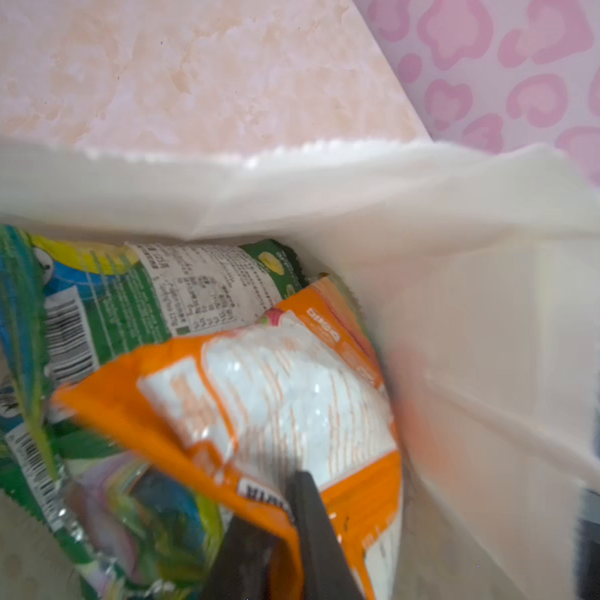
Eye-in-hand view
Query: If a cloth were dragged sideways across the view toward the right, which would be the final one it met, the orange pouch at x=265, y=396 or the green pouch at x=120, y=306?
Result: The orange pouch.
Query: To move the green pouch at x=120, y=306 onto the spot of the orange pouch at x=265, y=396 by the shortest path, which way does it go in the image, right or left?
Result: Right.
